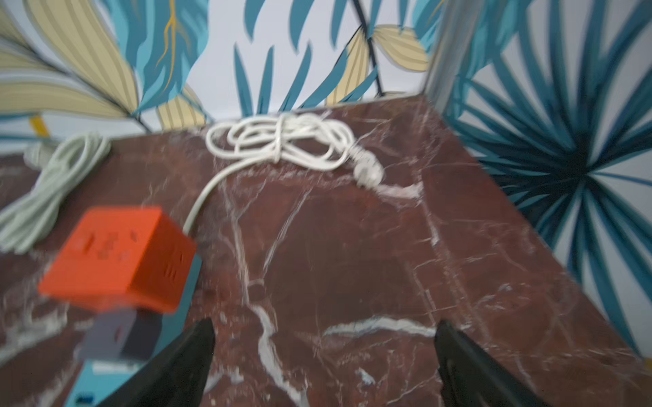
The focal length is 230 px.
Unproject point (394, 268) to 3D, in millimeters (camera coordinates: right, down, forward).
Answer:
(77, 66, 239)

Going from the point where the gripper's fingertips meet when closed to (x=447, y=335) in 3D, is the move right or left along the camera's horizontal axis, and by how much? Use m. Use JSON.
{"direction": "right", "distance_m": 0.047}

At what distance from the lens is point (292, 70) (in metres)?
0.389

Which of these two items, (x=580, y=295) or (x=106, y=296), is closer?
(x=106, y=296)

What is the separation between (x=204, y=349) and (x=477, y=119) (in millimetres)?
459

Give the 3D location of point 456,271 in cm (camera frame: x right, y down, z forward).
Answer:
(14.0, 6.8, 23.5)

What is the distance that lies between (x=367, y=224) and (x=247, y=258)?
0.461ft

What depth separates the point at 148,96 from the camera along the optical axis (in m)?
0.372

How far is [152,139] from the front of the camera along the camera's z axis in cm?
36.9

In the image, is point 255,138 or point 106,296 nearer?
point 106,296

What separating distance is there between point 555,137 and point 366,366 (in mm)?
323

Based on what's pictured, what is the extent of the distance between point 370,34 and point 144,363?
470 mm

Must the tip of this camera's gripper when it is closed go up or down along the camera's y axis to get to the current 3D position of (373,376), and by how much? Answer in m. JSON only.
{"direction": "down", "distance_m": 0.085}

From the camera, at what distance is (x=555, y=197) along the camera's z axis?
0.281m

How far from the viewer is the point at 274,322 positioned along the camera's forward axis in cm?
21.3

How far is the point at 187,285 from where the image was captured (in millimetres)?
218

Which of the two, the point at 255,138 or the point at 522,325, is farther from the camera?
the point at 255,138

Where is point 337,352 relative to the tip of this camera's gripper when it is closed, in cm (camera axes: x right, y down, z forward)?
(1.4, 7.3, 10.4)

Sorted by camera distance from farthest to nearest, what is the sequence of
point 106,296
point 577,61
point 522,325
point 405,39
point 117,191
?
point 405,39
point 117,191
point 577,61
point 522,325
point 106,296

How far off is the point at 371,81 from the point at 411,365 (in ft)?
1.363

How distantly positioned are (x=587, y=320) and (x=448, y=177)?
0.585 feet

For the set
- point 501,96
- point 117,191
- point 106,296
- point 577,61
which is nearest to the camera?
point 106,296

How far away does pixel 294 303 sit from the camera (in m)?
0.222

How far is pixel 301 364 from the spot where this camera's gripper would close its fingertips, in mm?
129

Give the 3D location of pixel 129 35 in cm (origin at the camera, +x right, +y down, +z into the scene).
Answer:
(-26.1, -21.1, 31.2)

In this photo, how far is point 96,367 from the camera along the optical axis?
0.569 ft

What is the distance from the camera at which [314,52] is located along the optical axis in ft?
1.237
